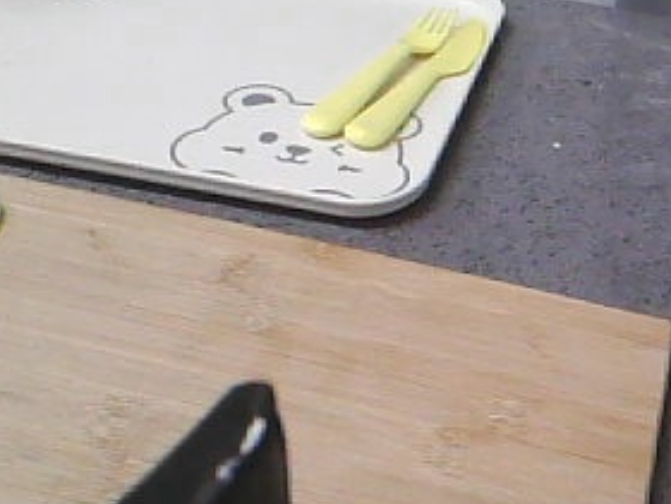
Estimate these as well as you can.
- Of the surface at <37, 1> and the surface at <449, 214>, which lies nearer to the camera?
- the surface at <449, 214>
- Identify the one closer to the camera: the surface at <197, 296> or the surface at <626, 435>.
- the surface at <626, 435>
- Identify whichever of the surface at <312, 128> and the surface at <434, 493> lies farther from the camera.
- the surface at <312, 128>
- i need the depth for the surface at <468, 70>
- ~25.3 inches
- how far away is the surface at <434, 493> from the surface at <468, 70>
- ~12.5 inches
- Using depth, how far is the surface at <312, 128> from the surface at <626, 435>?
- ~9.7 inches
